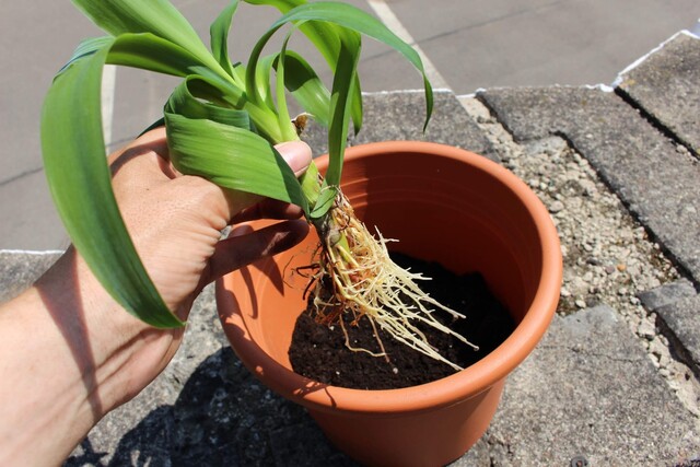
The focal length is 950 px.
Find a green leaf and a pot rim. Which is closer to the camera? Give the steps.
Green leaf: pixel (92, 187), depth ≈ 45.4 cm
Pot rim: pixel (446, 384), depth ≈ 56.4 cm
Compare the depths: 45.4 < 56.4
Answer: green leaf
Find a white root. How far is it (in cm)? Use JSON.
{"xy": [373, 285], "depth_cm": 60.3}
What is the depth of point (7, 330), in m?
0.514
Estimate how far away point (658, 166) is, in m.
0.878
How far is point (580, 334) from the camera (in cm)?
76.4
